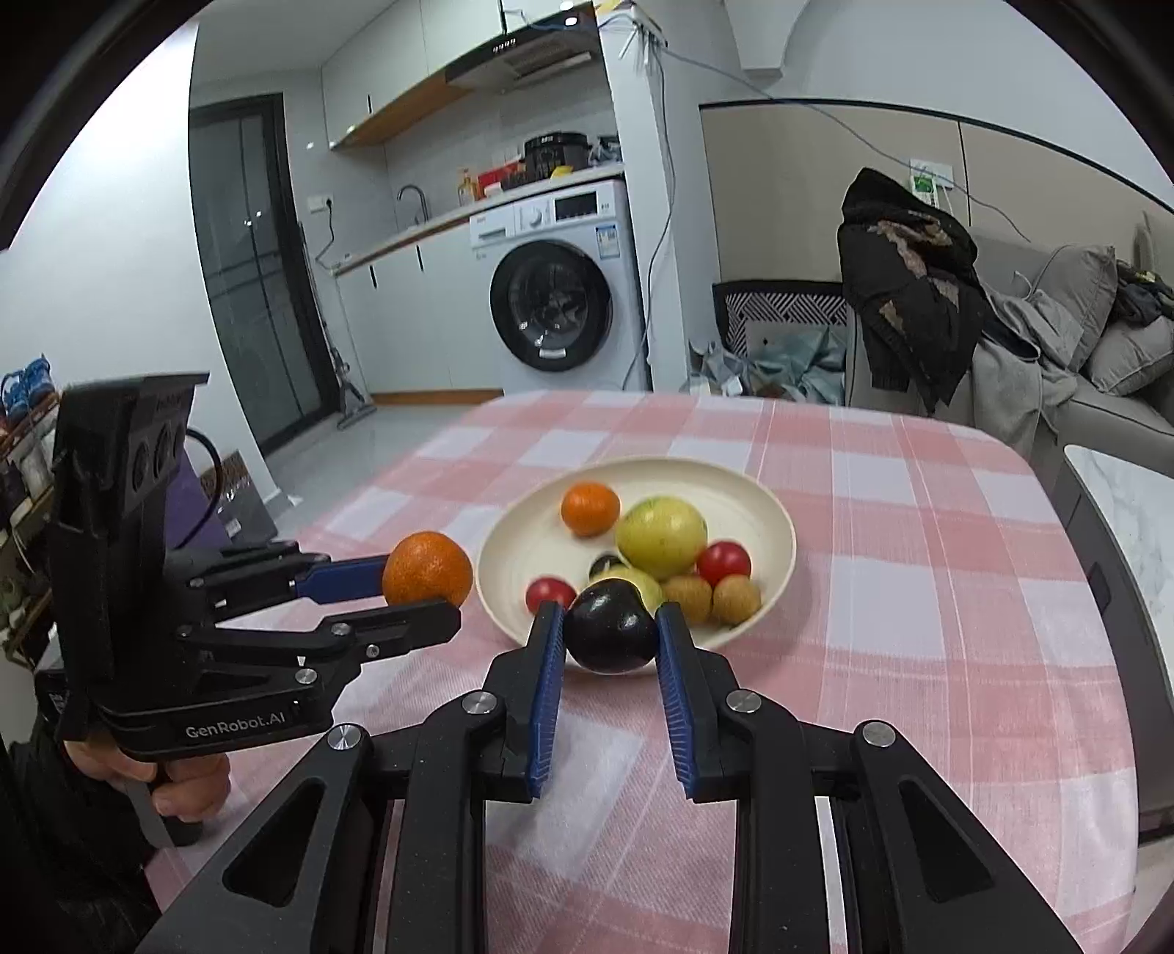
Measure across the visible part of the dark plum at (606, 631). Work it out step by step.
Real size ≈ 2.3 cm
Endpoints: (569, 653), (645, 609)
Size in the image = √((645 - 569)² + (653 - 609)²) = 88 px
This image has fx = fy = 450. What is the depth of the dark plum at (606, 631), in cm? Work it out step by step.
Depth = focal length · real size / size in the image = 450 · 2.3 / 88 = 11.8 cm
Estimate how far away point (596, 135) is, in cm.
145.6
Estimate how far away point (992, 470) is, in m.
0.297
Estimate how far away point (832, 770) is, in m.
0.063
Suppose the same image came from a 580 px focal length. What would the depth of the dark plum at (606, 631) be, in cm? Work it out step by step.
Depth = focal length · real size / size in the image = 580 · 2.3 / 88 = 15.2 cm
